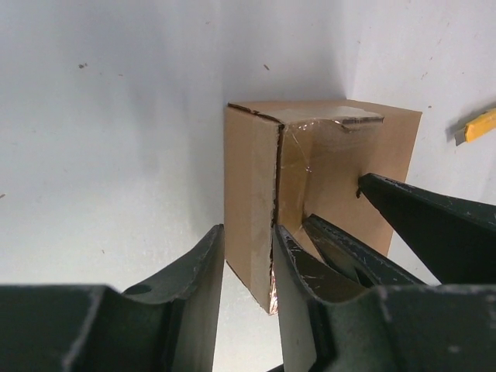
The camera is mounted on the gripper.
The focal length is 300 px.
How far must I push the gripper forward so the fingertips line up with the yellow utility knife, in millimeters? A rough figure will do.

165 mm

The yellow utility knife: left or right of the hand?

right

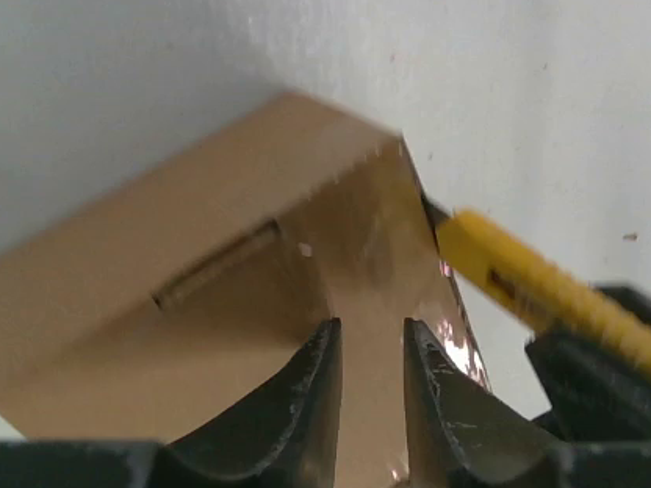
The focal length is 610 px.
The box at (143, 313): left or right of the hand?

left

